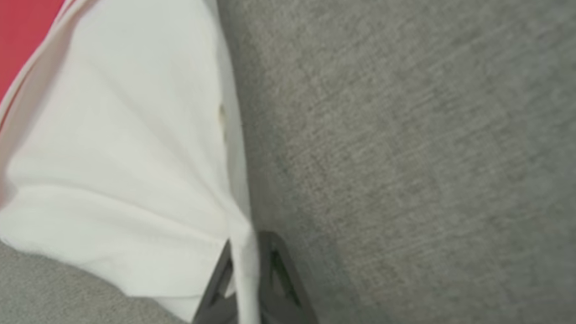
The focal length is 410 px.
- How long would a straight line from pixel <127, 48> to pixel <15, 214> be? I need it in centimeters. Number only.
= 8
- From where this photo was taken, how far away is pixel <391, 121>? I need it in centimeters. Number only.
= 9
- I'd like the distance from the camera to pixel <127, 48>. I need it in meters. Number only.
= 0.12
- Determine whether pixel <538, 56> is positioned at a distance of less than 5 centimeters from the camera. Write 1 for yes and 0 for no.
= 0
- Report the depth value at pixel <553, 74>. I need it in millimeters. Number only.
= 79
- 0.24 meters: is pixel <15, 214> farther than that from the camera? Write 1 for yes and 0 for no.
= 0
